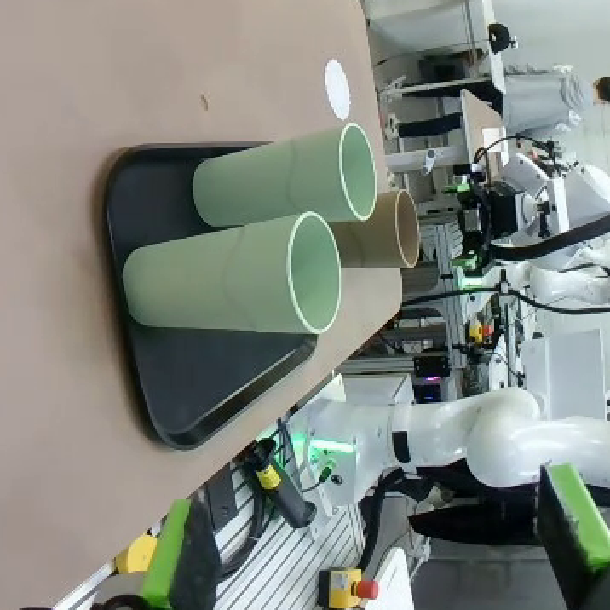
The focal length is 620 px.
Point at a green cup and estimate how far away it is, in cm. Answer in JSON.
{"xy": [317, 172], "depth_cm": 51.8}
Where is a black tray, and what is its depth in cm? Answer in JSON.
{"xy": [196, 377], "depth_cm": 56.0}
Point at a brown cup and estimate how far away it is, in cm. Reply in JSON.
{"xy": [382, 241], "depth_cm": 70.8}
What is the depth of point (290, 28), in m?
0.85
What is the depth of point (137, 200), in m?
0.49
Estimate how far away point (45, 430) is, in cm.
37.1
